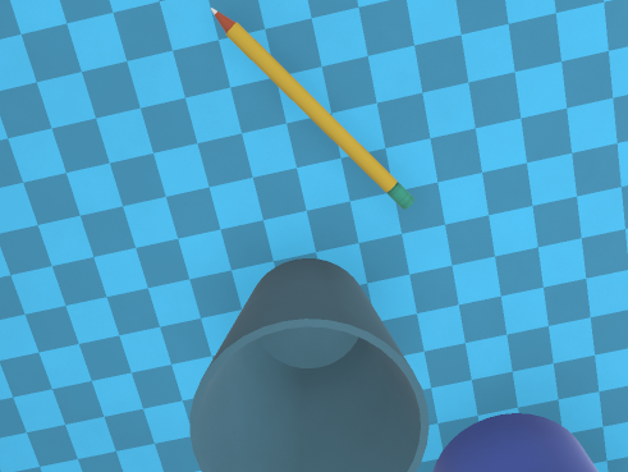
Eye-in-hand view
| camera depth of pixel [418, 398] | 0.26 metres |
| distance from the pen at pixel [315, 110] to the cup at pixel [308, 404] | 0.14 metres |
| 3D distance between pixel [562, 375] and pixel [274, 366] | 0.15 metres |
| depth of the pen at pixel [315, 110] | 0.34 metres |
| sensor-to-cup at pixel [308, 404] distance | 0.35 metres |
